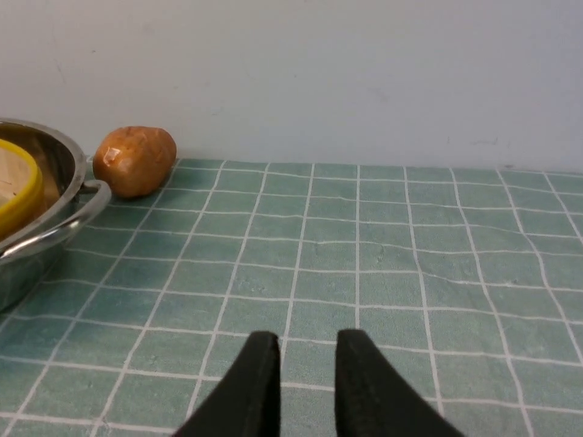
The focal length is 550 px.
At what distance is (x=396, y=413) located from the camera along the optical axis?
82mm

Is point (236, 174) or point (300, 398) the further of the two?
point (236, 174)

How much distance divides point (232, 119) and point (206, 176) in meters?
0.07

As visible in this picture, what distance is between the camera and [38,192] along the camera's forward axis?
1.330ft

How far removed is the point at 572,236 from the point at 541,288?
0.09 metres

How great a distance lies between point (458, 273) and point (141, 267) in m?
0.25

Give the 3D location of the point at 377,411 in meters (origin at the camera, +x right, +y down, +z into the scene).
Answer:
(0.013, 0.029, 0.082)

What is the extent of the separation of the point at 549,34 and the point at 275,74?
0.25m

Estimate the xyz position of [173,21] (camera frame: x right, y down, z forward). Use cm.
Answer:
(-11.2, -18.8, 53.0)

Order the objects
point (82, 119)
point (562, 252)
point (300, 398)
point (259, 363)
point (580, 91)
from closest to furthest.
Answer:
point (259, 363) → point (300, 398) → point (562, 252) → point (580, 91) → point (82, 119)

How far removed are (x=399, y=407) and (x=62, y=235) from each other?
306 millimetres

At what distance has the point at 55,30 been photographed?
1.797 ft

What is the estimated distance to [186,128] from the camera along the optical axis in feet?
1.94

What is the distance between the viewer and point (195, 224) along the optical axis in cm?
49.8

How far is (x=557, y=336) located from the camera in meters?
0.37

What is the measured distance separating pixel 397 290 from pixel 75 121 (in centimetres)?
40.0

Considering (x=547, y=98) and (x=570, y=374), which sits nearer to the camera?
(x=570, y=374)

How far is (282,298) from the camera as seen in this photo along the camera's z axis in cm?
40.8

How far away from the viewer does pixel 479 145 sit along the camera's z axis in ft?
1.86

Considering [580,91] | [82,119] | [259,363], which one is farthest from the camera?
[82,119]

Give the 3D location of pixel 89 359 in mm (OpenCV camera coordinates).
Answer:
(-132, 92, 359)

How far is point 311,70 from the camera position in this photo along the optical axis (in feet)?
1.78
